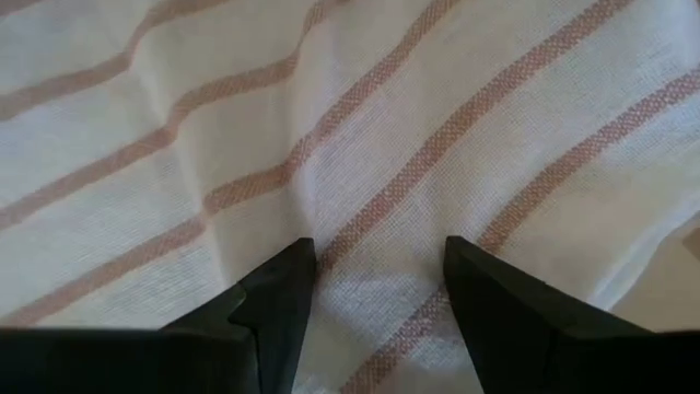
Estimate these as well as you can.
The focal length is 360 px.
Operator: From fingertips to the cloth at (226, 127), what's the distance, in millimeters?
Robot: 65
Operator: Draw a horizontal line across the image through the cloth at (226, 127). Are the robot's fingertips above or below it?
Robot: below
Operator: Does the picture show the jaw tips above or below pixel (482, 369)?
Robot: above
